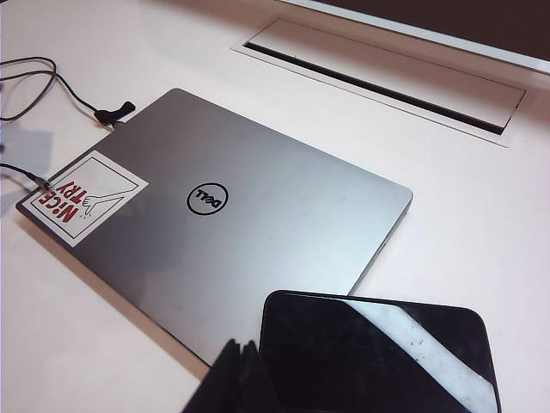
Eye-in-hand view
- 90 mm forward along the gripper axis — would that still leave it short of the phone at 378,353?
= Yes.
- Is the phone at 378,353 on the left or right of the gripper as seen in the photo?
= right
